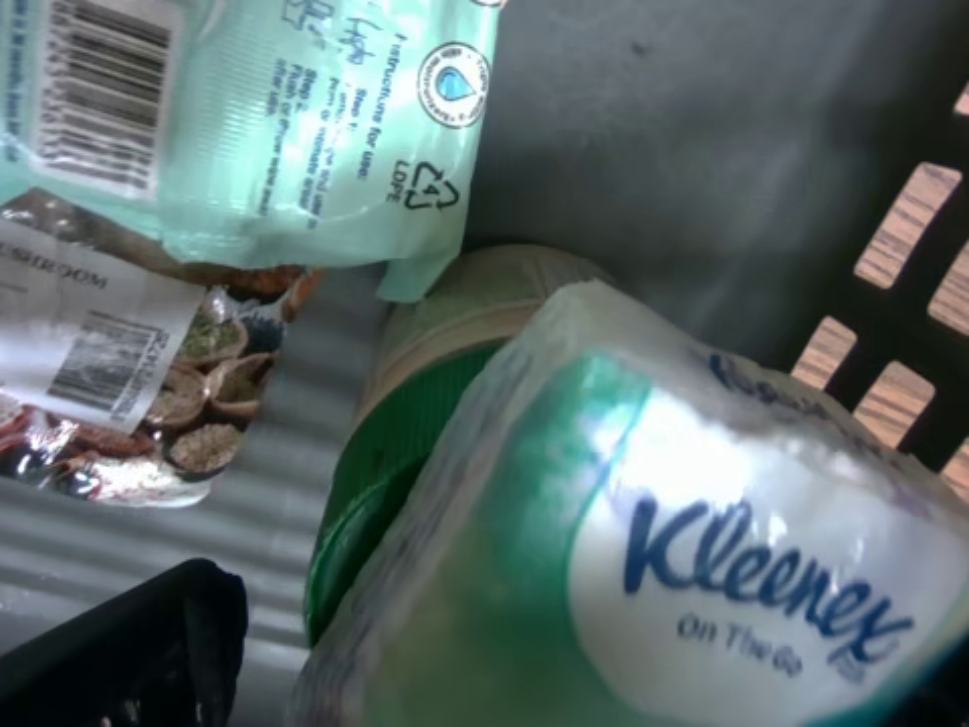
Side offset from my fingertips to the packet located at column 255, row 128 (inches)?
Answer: About 1.7 in left, I think.
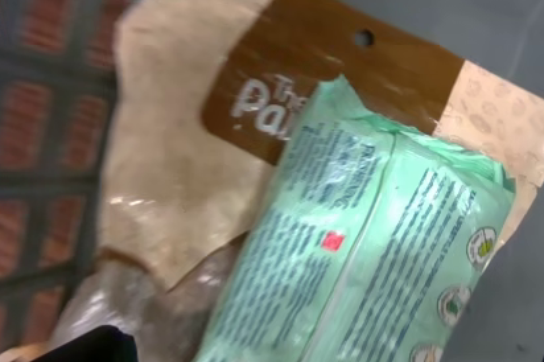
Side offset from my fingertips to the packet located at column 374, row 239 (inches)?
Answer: About 0.5 in right, I think.
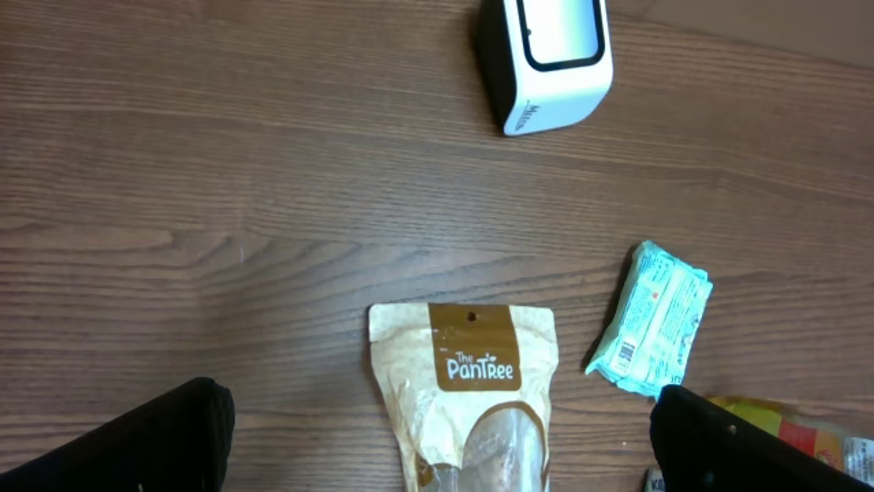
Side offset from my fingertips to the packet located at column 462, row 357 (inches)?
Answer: About 0.7 in right, I think.
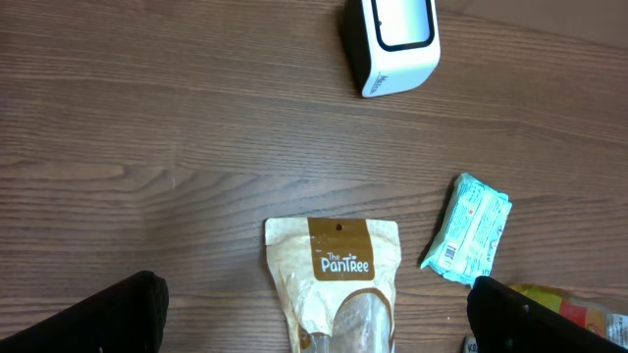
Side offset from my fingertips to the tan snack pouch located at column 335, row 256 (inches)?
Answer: About 0.8 in right, I think.
